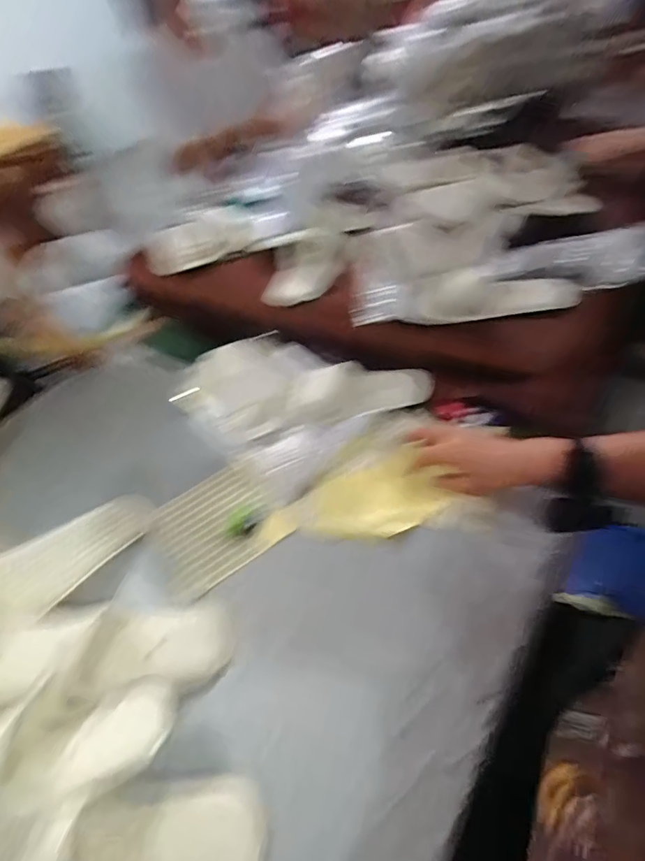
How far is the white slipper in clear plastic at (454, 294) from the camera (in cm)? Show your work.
Edges: (354, 300), (581, 294)
Real size ≈ 35.5 cm
Size in pixels = √((581 - 354)² + (300 - 294)²) = 227 px
Focal length ≈ 480 px
Distance = focal length × real size / size in pixels = 480 × 35.5 / 227 = 75.1 cm
